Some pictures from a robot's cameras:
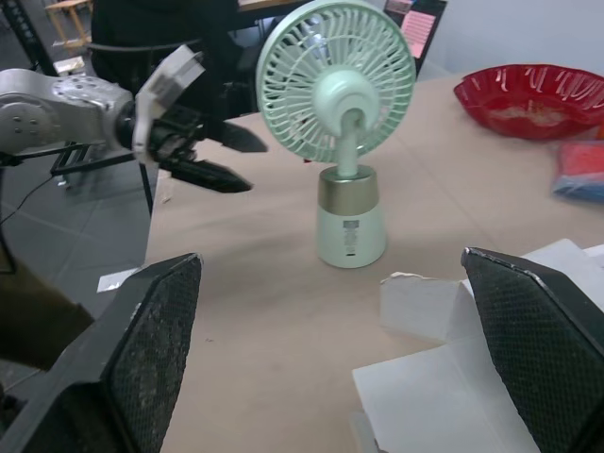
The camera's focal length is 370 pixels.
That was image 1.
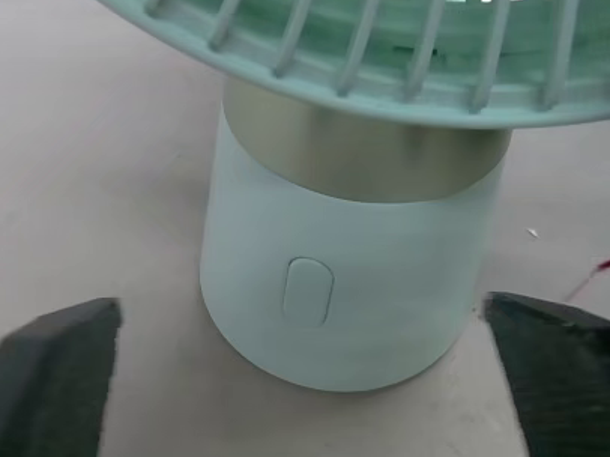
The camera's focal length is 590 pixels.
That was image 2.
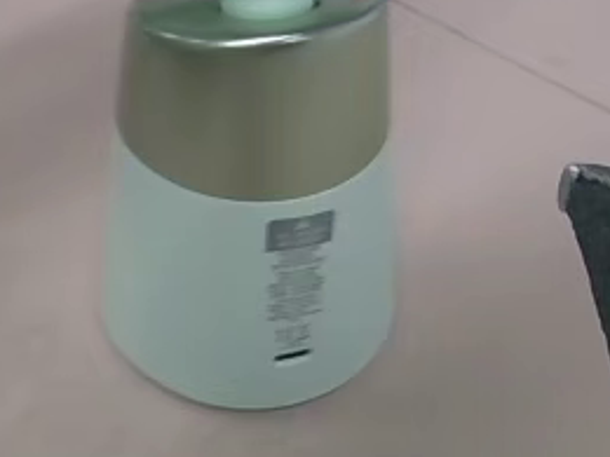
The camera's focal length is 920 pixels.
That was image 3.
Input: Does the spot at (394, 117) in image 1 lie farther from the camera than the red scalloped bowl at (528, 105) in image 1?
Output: nope
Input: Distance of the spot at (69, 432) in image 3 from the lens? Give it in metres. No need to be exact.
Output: 0.22 m
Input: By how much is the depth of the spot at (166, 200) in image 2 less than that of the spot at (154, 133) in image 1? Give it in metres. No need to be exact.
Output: 0.12 m
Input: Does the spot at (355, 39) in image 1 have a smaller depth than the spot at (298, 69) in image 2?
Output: nope
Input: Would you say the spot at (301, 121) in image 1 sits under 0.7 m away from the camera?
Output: yep
